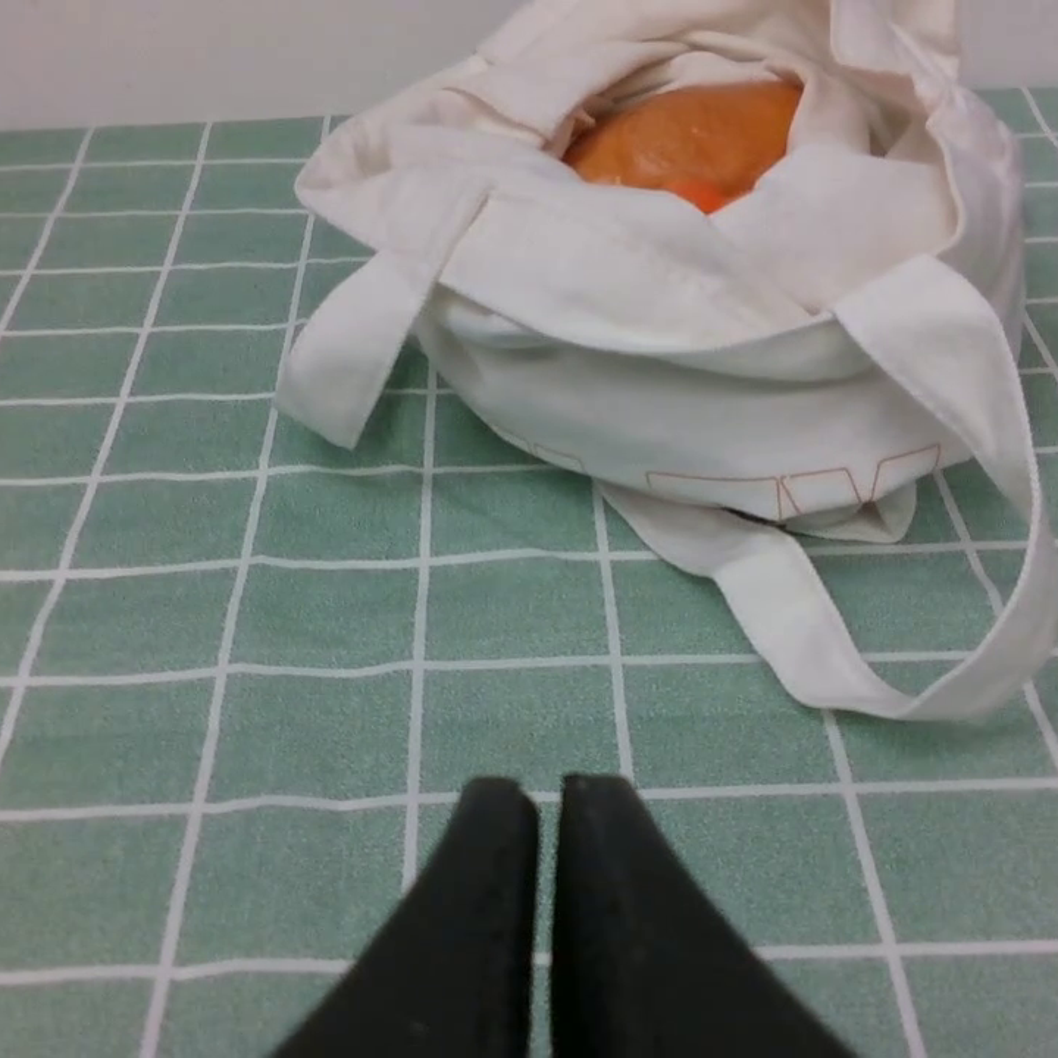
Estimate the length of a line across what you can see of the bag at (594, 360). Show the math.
Real size ≈ 17.4 cm
Opposite edges: (281, 360), (1017, 360)
Apparent size = 1017 − 281 = 736 px
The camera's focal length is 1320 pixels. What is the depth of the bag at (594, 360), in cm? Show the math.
Distance = focal length × real size / apparent size = 1320 × 17.4 / 736 = 31.2 cm
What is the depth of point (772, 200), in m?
0.306
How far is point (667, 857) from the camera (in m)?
0.099
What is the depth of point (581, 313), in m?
0.297
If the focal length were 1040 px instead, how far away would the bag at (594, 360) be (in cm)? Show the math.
Distance = focal length × real size / apparent size = 1040 × 17.4 / 736 = 24.6 cm
